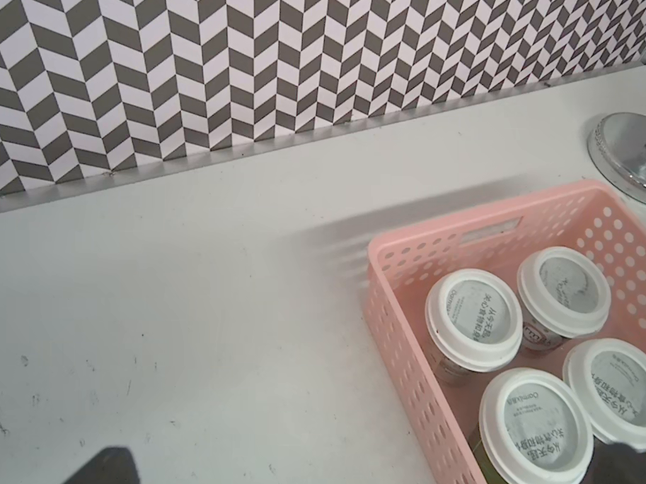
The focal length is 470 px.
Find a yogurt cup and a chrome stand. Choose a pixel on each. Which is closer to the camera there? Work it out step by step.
Yogurt cup: pixel (562, 285), depth ≈ 38.2 cm
Chrome stand: pixel (642, 152), depth ≈ 60.4 cm
Compare the depths: 38.2 < 60.4
Closer to the camera: yogurt cup
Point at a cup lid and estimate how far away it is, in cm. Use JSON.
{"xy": [534, 423], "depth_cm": 31.0}
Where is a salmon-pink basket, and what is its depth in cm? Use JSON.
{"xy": [487, 237], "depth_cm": 43.7}
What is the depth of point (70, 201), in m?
0.449
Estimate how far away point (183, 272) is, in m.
0.420
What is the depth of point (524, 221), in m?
0.448
